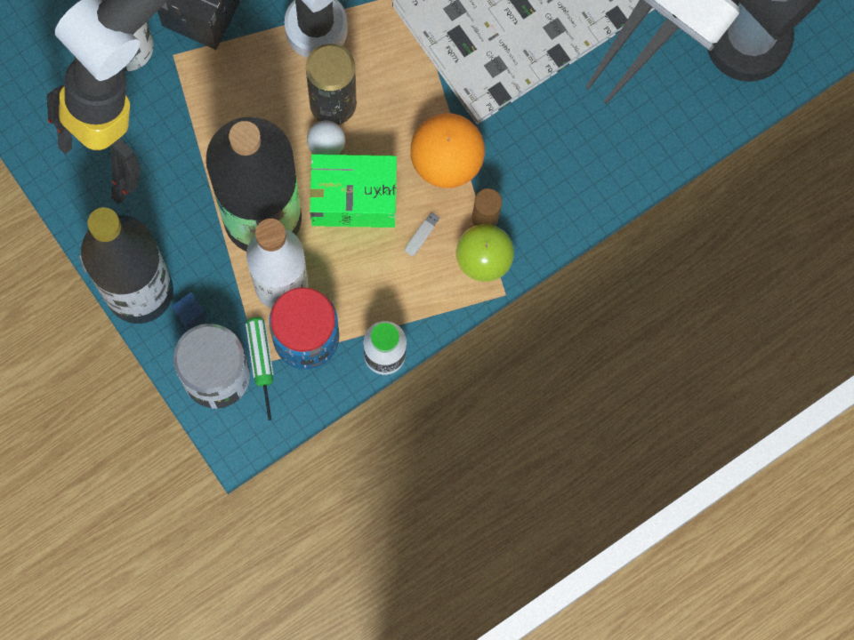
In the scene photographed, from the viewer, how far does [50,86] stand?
2.314 meters

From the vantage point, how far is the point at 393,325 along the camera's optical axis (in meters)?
2.165

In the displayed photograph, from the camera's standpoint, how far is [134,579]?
2.826m

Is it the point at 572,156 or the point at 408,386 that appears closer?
the point at 572,156

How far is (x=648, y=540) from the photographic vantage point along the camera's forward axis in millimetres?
1804

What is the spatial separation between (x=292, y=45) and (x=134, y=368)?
732mm

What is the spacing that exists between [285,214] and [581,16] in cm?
43.5

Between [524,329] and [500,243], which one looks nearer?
[500,243]

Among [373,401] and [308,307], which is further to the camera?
[373,401]

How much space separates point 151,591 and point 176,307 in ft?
2.328

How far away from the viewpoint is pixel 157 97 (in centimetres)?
231.4

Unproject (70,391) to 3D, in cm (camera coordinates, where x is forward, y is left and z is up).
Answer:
(287.7, 50.1, -10.1)

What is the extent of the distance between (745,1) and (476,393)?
88.7 cm

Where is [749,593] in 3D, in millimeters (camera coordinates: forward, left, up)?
(2841, -448, -380)

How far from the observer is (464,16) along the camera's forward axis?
7.625 feet

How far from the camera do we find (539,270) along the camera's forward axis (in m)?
2.284

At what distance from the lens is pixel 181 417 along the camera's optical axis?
2241 millimetres
